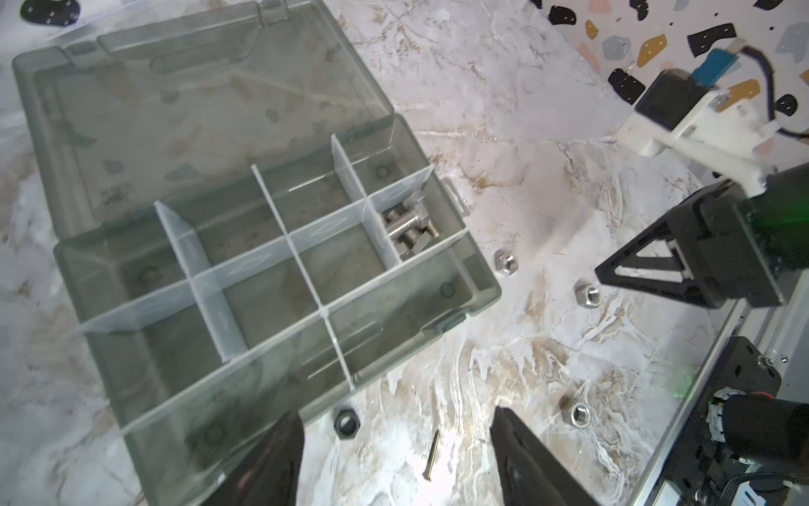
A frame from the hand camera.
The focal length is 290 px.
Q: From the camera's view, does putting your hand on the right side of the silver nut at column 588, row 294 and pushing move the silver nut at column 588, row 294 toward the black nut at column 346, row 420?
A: Yes.
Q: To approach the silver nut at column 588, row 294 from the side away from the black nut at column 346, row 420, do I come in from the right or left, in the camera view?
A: Right.
